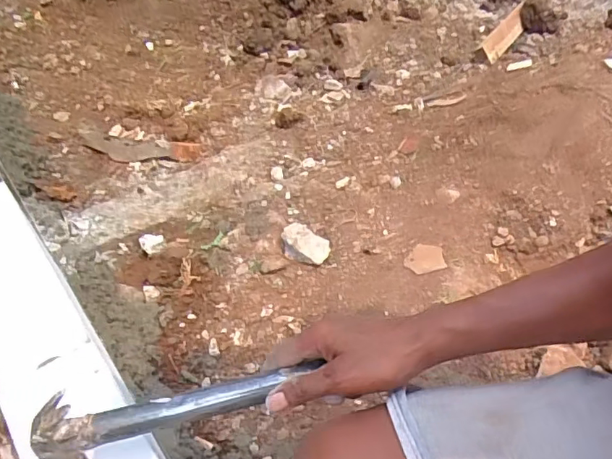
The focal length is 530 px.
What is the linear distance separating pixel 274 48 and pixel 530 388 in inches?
49.69

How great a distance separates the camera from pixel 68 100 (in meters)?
1.388

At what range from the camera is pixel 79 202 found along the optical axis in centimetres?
111.4

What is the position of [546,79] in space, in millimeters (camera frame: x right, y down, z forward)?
(561, -350, 1250)

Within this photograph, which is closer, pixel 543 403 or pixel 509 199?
pixel 543 403

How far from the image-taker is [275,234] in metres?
0.985

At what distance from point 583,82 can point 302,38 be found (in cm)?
72.9

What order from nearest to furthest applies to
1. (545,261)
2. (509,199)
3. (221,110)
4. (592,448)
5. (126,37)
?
(592,448) < (545,261) < (509,199) < (221,110) < (126,37)

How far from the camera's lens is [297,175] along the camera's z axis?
3.739ft

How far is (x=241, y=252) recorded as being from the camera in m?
0.974

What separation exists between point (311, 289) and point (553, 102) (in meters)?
0.660

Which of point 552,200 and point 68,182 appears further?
point 68,182

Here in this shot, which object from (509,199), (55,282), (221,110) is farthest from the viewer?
(221,110)

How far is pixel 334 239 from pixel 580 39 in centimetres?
97.5

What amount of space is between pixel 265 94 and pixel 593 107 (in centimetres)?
75.6

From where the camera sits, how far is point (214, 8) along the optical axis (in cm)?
154.0

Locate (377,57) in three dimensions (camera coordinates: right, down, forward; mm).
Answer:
(196, -469, 1464)

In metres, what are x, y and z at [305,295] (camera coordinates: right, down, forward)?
(-0.001, 0.112, 0.889)

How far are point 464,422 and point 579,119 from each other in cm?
88.5

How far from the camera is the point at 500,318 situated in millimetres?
406

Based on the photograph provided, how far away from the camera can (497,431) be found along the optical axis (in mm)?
365

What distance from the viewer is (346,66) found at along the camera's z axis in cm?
144.6

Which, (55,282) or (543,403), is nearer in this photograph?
(543,403)
